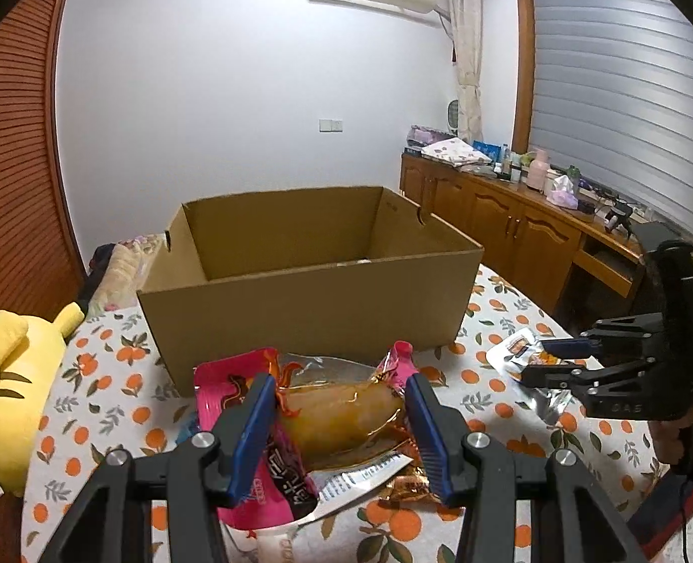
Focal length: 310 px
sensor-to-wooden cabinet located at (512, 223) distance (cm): 141.3
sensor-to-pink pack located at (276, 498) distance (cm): 9.6
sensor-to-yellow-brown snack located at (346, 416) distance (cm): 10.6
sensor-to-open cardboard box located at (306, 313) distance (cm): 24.3
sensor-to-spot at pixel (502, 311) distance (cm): 40.4
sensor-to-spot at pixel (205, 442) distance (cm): 6.8
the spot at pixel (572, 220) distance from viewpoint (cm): 106.1
